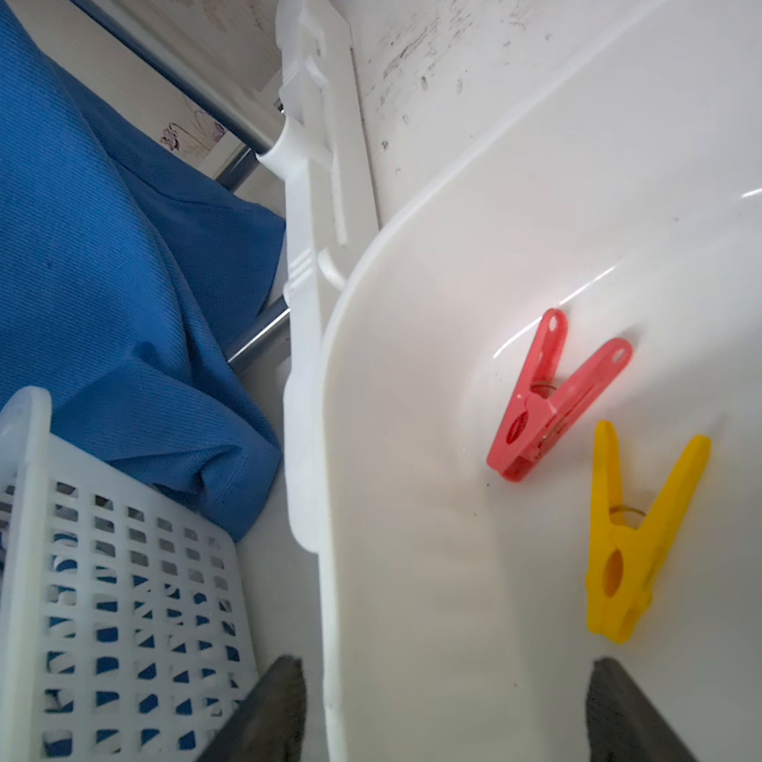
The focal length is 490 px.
closest to fingertips? the red clothespin at (545, 409) / the small yellow plastic clothespin at (628, 552) -> The small yellow plastic clothespin.
